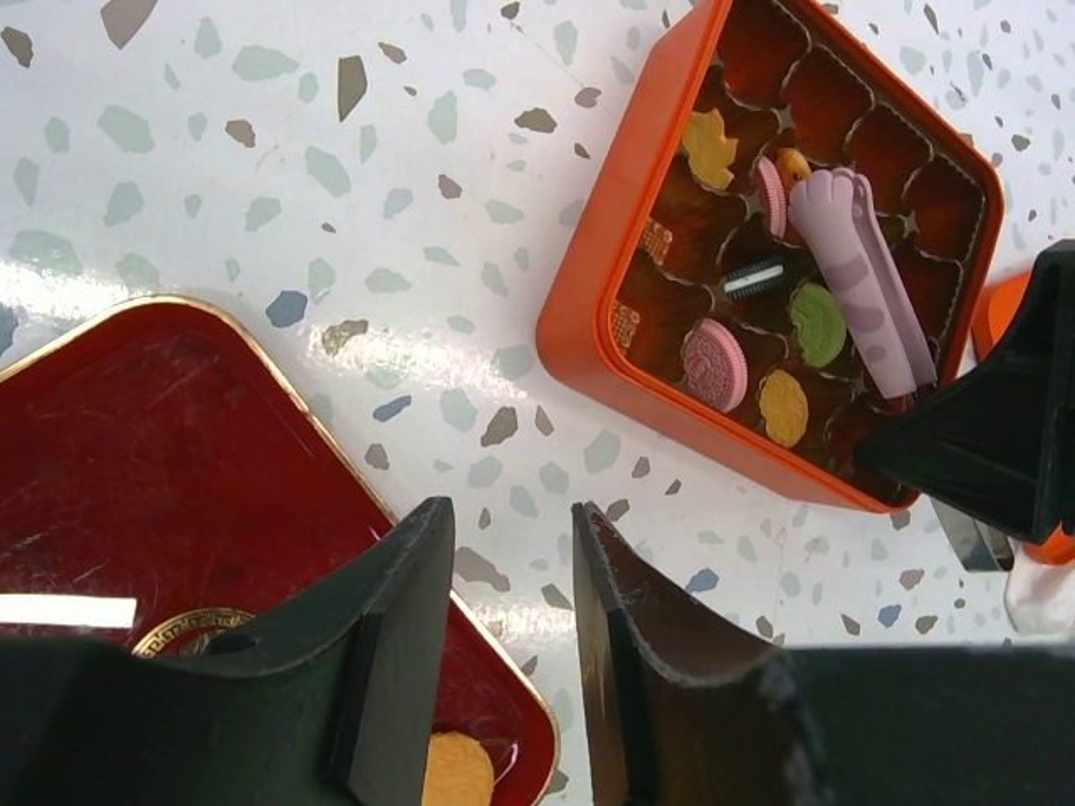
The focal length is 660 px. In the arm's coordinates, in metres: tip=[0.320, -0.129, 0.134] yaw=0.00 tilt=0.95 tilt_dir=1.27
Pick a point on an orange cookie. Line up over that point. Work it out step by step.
Orange cookie: at (457, 768)
Going straight down, the gripper lands at: (405, 482)
Offset right in the picture ≈ 0.020 m
Offset up in the picture ≈ -0.113 m
Picture right, in the arm's axes = (cos(yaw), sin(yaw)) = (cos(0.00), sin(0.00)) = (1.000, 0.000)
Picture up, in the arm's axes = (-sin(yaw), cos(yaw)) = (0.000, 1.000)
Move = offset right × picture right + offset up × picture up = 0.020 × (1.000, 0.000) + (-0.113) × (0.000, 1.000) = (0.020, -0.113) m
New position = tip + move = (0.320, -0.129) + (0.020, -0.113) = (0.340, -0.242) m
Distance to move = √(0.020² + (-0.113)²) = 0.115 m
Already lined up (within 0.02 m)? 0.115 ≥ 0.02, so no
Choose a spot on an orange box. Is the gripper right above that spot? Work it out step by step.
Orange box: at (790, 79)
Going straight down, the gripper lands at: (405, 482)
Offset right in the picture ≈ 0.157 m
Offset up in the picture ≈ 0.177 m
Picture right, in the arm's axes = (cos(yaw), sin(yaw)) = (cos(0.00), sin(0.00)) = (1.000, 0.000)
Picture up, in the arm's axes = (-sin(yaw), cos(yaw)) = (0.000, 1.000)
Move = offset right × picture right + offset up × picture up = 0.157 × (1.000, 0.000) + 0.177 × (0.000, 1.000) = (0.157, 0.177) m
New position = tip + move = (0.320, -0.129) + (0.157, 0.177) = (0.477, 0.048) m
Distance to move = √(0.157² + 0.177²) = 0.237 m
Lined up (within 0.02 m)? 0.237 ≥ 0.02, so no
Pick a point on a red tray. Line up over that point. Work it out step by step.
Red tray: at (173, 479)
Going straight down, the gripper lands at: (405, 482)
Offset right in the picture ≈ -0.082 m
Offset up in the picture ≈ 0.002 m
Picture right, in the arm's axes = (cos(yaw), sin(yaw)) = (cos(0.00), sin(0.00)) = (1.000, 0.000)
Picture up, in the arm's axes = (-sin(yaw), cos(yaw)) = (0.000, 1.000)
Move = offset right × picture right + offset up × picture up = -0.082 × (1.000, 0.000) + 0.002 × (0.000, 1.000) = (-0.082, 0.002) m
New position = tip + move = (0.320, -0.129) + (-0.082, 0.002) = (0.238, -0.127) m
Distance to move = √((-0.082)² + 0.002²) = 0.082 m
Already lined up (within 0.02 m)? 0.082 ≥ 0.02, so no
